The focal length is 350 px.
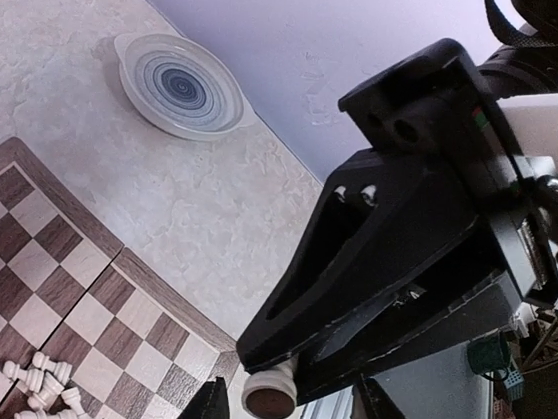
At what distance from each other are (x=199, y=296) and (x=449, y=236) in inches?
11.43

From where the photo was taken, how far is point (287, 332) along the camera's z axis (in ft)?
0.298

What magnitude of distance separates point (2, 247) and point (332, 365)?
0.243 m

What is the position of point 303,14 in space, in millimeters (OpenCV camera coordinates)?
(38, -313, 508)

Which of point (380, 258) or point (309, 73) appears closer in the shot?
point (380, 258)

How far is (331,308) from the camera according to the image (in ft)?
0.287

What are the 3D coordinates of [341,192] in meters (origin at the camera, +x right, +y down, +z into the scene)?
(0.021, -0.006, 0.118)

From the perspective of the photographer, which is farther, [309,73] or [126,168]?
[309,73]

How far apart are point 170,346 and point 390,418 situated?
0.233 metres

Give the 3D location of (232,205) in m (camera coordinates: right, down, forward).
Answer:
(-0.056, -0.005, 0.421)

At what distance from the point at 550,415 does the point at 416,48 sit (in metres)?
1.776

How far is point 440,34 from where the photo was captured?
450 millimetres

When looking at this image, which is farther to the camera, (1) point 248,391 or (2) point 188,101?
(2) point 188,101

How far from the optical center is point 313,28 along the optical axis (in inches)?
20.35

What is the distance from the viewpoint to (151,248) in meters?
0.321

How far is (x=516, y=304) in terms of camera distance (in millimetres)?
87

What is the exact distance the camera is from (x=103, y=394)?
20.6 centimetres

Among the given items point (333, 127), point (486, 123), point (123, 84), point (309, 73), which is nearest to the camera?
point (486, 123)

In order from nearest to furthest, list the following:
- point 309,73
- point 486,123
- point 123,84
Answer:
point 486,123, point 123,84, point 309,73

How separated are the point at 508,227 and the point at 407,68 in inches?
2.02

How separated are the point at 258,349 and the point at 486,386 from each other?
873 millimetres

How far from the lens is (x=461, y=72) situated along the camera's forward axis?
0.256 ft

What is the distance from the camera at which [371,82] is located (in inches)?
3.88
